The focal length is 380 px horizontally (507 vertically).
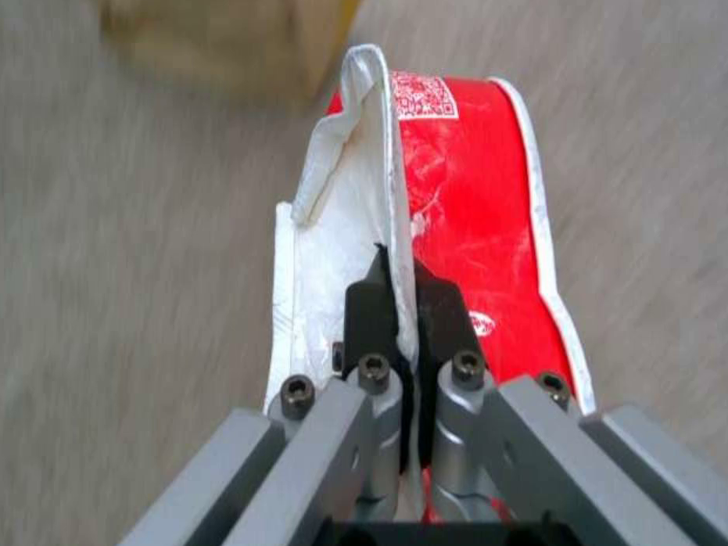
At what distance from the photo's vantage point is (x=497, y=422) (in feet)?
0.260

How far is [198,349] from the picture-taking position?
0.187 m

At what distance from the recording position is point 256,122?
0.237m

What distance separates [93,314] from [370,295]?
158mm

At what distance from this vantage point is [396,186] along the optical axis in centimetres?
12.2

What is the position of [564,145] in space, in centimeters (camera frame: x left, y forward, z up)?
(-13.0, 24.6, 6.2)

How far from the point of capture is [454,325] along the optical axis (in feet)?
0.344

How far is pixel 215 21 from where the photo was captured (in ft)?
0.734

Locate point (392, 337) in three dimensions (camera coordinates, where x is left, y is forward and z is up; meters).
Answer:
(-0.008, 0.104, -0.013)

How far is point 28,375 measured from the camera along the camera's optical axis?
0.596ft

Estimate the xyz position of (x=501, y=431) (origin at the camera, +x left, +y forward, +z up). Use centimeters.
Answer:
(-2.8, 7.8, -2.4)

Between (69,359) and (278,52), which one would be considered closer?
(69,359)

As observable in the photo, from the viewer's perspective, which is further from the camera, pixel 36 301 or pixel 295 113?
pixel 295 113

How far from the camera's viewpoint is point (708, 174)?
24.3 cm

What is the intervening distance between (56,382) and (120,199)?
3.08 inches

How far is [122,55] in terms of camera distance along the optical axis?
0.830 feet

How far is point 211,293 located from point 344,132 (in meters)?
0.094

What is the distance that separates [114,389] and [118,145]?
0.378ft

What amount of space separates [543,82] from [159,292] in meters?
0.265

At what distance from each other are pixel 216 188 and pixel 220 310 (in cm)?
5.9
